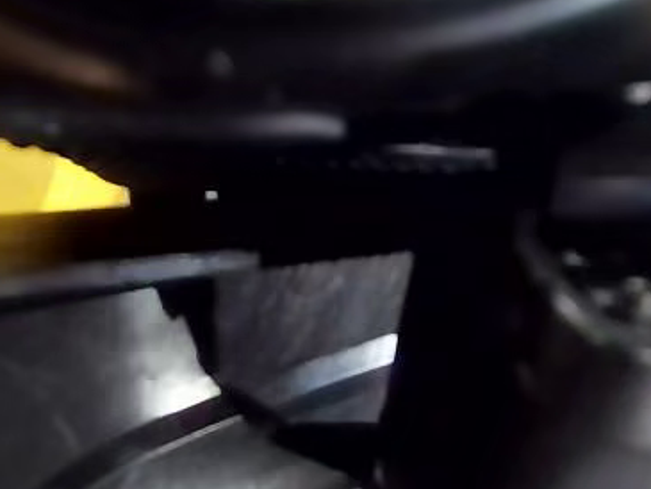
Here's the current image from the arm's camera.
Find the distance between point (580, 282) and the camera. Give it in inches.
About 2.0 in from the camera.

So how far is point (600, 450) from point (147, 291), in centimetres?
They're about 5.4 cm apart.

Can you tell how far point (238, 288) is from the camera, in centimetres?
About 8.2 cm.

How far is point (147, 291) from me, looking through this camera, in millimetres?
68 mm or so.

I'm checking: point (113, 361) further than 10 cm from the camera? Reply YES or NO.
NO.

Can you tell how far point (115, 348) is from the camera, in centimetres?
Maybe 7.0 cm.

